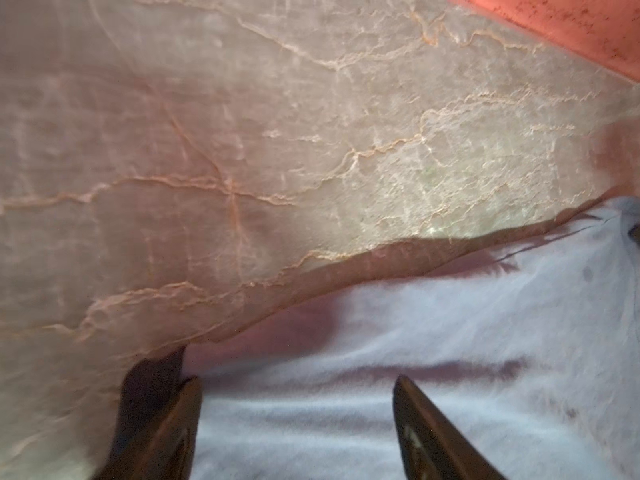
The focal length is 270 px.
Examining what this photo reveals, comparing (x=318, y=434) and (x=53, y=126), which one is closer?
(x=53, y=126)

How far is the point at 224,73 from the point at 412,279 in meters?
0.138

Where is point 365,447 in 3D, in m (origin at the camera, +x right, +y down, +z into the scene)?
(0.022, 0.096, 0.137)

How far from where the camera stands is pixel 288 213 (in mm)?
128

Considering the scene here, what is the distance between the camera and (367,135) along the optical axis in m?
0.154

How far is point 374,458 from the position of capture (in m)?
0.140

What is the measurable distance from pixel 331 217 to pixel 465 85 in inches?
5.72

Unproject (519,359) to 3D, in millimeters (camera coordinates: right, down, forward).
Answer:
(135, 76, 197)

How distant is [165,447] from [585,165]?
1.254ft

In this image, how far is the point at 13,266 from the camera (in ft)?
0.259

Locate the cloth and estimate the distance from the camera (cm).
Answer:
[456,353], 16.9 cm

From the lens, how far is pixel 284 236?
12.6 centimetres

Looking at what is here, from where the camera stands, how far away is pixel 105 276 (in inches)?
3.59

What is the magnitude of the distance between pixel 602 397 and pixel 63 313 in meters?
0.392

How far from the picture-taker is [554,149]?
0.255m

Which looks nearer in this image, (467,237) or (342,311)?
(342,311)

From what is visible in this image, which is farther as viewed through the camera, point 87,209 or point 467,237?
point 467,237

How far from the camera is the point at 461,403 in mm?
166
